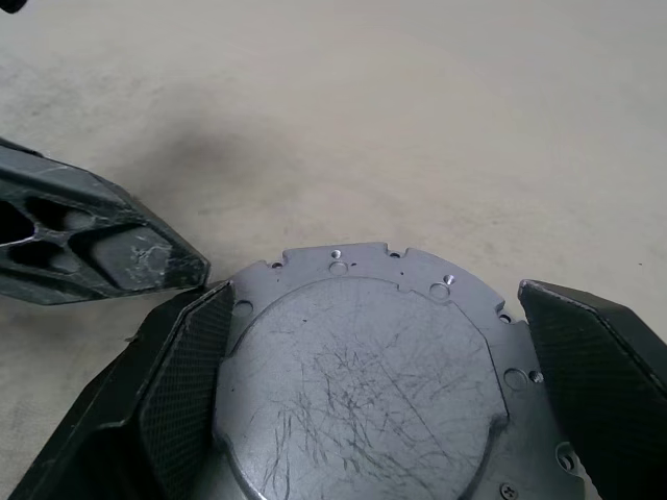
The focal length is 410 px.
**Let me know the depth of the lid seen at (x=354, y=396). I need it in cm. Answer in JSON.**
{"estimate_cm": 8.3}

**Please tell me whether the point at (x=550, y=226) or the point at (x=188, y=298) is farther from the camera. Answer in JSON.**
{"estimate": "point at (x=550, y=226)"}

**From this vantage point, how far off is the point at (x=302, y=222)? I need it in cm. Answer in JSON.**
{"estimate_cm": 15.3}

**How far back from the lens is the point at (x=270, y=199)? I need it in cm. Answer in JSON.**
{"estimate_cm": 16.0}

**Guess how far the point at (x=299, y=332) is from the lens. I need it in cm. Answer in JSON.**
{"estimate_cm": 9.3}

